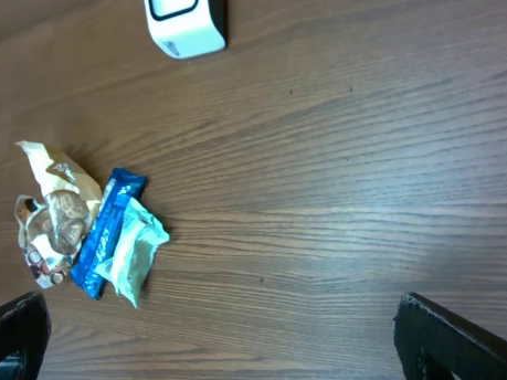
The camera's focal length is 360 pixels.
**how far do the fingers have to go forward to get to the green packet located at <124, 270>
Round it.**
11 inches.

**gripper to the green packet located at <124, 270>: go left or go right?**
Left.

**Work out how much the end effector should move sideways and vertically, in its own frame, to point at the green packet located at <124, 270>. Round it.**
Left by 5 inches; down by 9 inches.

